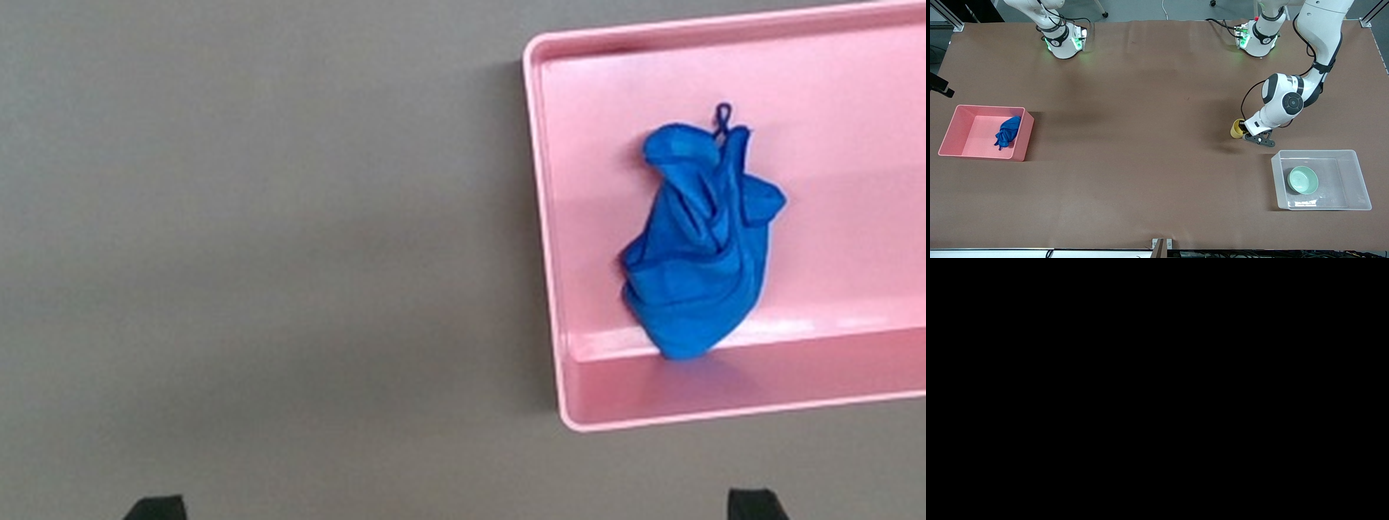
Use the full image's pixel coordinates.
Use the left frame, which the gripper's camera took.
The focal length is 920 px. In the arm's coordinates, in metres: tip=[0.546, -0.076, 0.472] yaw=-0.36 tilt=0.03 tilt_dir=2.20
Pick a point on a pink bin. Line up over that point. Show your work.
Pink bin: pixel (796, 398)
Spot straight below the gripper: (513, 194)
Error right in the picture: about 0.175 m
Error up in the picture: about -0.120 m
Picture right, in the arm's axes = (cos(yaw), sin(yaw)) = (cos(-0.36), sin(-0.36)) = (0.936, -0.352)
Picture up, in the arm's axes = (-sin(yaw), cos(yaw)) = (0.352, 0.936)
Move = error right * picture right + error up * picture up = 0.175 * (0.936, -0.352) + (-0.120) * (0.352, 0.936) = (0.122, -0.174) m
Target = tip + move = (0.546, -0.076) + (0.122, -0.174) = (0.668, -0.250) m
Distance to move = sqrt(0.122^2 + (-0.174)^2) = 0.213 m
Already lined up (within 0.02 m)? 0.213 >= 0.02, so no
